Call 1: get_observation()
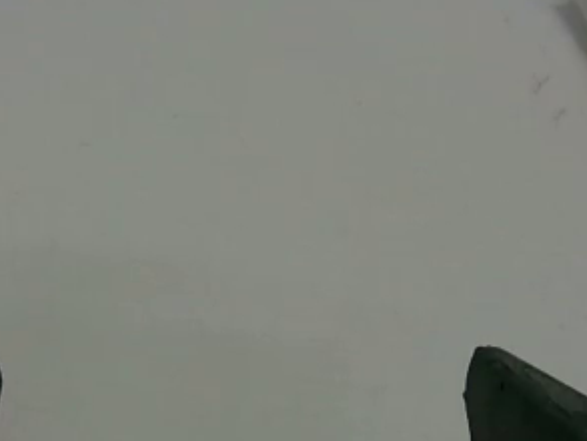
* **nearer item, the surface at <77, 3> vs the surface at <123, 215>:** The surface at <123, 215>.
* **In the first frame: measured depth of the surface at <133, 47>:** 32.5 cm.
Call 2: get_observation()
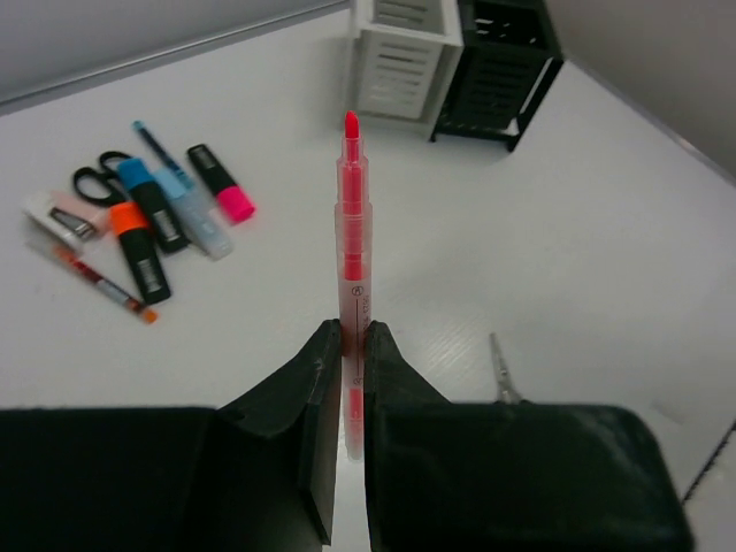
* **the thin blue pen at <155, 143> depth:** 46.8 cm.
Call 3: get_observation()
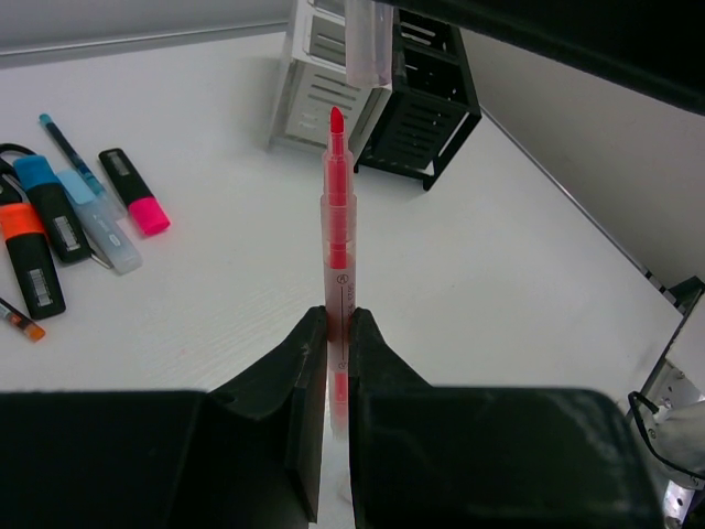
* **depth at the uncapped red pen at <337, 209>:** 11.6 cm.
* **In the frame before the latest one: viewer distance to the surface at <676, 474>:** 38.6 cm.
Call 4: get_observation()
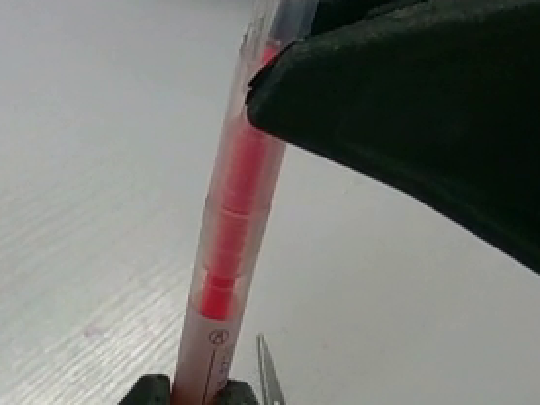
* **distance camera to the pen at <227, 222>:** 12.0 cm.
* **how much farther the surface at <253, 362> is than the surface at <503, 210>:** 27.4 cm.
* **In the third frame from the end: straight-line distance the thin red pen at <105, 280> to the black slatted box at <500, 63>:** 43.2 cm.
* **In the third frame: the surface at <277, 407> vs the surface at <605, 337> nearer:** The surface at <277, 407>.
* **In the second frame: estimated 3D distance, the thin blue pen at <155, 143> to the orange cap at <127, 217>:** 10.5 cm.
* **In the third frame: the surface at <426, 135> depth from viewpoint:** 50.0 cm.
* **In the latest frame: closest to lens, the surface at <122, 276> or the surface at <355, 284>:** The surface at <122, 276>.
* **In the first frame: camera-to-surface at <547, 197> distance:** 27.9 cm.
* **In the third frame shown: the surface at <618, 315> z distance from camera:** 57.5 cm.
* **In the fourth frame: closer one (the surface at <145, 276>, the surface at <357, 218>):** The surface at <145, 276>.
